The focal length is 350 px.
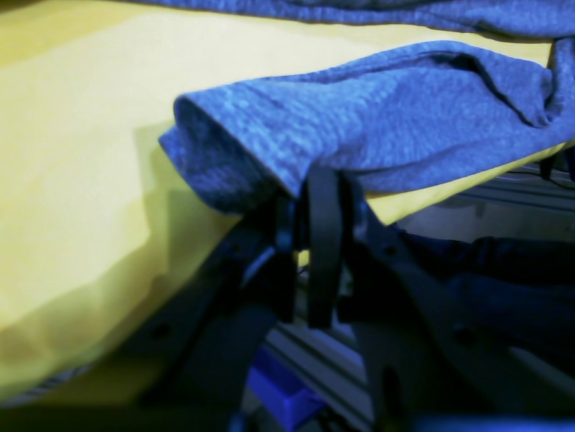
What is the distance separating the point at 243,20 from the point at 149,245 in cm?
9.2

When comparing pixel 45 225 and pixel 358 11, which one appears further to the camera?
pixel 358 11

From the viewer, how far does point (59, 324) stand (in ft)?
0.388

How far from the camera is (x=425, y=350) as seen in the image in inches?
2.41

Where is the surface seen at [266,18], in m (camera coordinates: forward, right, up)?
(0.141, -0.008, 0.079)

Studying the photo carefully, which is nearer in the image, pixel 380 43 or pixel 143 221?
pixel 143 221

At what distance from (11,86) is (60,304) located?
6.6cm

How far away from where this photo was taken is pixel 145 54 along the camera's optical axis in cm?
12.0

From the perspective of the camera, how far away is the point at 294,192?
10.2cm

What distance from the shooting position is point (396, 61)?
0.581 feet

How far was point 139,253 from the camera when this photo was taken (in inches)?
5.02

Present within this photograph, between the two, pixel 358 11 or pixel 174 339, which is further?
pixel 358 11

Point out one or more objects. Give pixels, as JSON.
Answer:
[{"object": "sleeve cuff", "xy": [236, 156]}]

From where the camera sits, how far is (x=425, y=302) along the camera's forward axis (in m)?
0.066

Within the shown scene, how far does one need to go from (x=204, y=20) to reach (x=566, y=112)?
326mm

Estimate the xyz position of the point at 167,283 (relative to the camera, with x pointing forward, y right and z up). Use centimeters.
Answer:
(13.4, -4.4, -2.5)

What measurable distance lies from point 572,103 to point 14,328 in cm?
41.3

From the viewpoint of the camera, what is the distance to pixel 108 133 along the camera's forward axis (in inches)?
4.62
